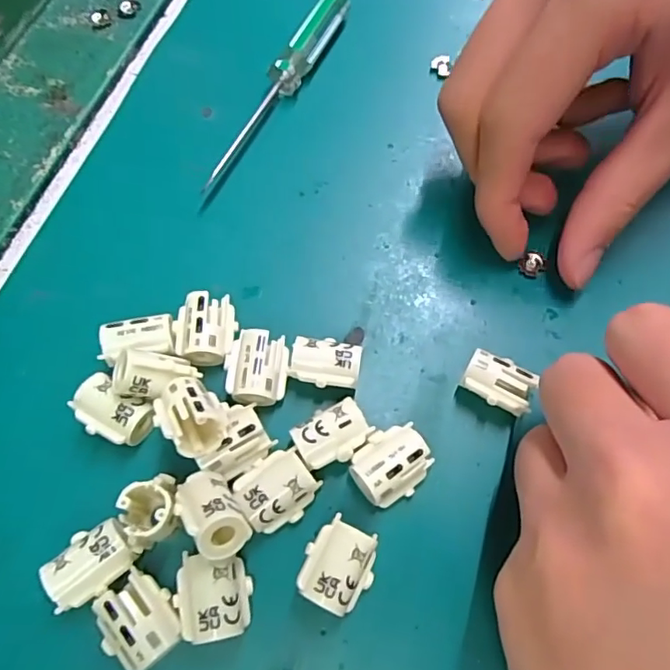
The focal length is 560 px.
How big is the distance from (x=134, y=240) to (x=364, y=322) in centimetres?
9.0

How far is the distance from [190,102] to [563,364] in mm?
180

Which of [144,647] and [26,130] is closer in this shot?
[144,647]

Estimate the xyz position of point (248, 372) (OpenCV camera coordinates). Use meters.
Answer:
(-0.027, 0.012, 0.172)

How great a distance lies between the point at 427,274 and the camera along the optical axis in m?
0.204

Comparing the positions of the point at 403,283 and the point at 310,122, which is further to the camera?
the point at 310,122

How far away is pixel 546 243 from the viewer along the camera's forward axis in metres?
0.209

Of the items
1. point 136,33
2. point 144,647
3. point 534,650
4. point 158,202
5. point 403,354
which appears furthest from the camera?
point 136,33

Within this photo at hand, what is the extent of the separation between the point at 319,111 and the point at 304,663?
0.202 metres

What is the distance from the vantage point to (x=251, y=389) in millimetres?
170

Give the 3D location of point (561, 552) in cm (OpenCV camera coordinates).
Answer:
(4.5, 4.3, 11.1)

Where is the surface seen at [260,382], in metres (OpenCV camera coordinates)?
(-0.023, 0.015, 0.172)

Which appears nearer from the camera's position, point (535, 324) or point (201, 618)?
point (201, 618)

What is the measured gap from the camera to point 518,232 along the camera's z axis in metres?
0.194

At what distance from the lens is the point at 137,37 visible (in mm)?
248

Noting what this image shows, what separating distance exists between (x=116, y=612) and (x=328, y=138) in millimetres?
183

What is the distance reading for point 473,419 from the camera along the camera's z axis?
0.185 m

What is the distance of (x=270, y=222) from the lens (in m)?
0.212

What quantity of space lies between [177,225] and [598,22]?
148 millimetres

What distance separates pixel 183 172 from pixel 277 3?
0.328 ft

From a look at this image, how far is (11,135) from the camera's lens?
222mm

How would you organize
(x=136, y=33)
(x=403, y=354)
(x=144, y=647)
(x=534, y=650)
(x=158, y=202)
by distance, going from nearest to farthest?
1. (x=534, y=650)
2. (x=144, y=647)
3. (x=403, y=354)
4. (x=158, y=202)
5. (x=136, y=33)

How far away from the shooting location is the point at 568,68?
0.153 metres
